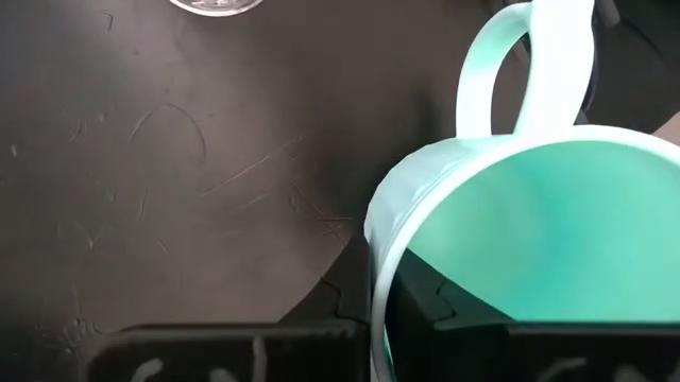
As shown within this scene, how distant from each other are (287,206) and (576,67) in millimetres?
125

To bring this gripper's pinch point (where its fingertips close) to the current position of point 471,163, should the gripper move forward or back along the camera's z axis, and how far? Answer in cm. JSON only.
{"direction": "back", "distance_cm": 3.5}

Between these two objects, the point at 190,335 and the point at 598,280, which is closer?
the point at 190,335

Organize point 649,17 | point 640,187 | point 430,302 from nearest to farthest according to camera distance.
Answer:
point 430,302
point 640,187
point 649,17

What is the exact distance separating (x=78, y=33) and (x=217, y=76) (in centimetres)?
6.2

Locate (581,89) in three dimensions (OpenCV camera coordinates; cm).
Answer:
(5.7, -2.5, 8.1)

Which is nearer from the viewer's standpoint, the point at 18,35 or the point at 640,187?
the point at 640,187

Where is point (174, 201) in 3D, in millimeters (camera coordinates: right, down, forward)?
(-79, 3, 162)

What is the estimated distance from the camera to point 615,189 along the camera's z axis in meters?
0.099

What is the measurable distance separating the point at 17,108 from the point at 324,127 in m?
0.136

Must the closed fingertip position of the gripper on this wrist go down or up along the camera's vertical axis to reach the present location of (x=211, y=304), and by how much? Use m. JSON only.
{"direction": "down", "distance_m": 0.035}

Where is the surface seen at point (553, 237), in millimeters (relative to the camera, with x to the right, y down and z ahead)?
(80, 16, 129)

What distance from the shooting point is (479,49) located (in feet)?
0.391

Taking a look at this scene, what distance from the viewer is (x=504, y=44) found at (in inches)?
4.48

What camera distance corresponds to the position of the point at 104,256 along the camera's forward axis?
0.162 metres

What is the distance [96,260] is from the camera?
0.161 meters

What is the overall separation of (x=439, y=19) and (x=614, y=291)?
0.134 meters

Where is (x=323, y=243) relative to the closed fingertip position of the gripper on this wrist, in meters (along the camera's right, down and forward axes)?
(-0.020, 0.005, 0.062)

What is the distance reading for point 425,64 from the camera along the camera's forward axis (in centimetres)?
16.5

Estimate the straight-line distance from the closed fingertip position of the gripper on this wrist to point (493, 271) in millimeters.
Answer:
61

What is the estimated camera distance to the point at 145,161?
0.158m

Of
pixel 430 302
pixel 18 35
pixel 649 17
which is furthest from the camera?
pixel 649 17

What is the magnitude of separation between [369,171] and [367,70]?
4.8cm

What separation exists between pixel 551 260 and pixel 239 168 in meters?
0.138

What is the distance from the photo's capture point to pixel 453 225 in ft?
0.462

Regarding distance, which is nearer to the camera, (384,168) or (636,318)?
(636,318)

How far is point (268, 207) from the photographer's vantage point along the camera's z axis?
0.545ft
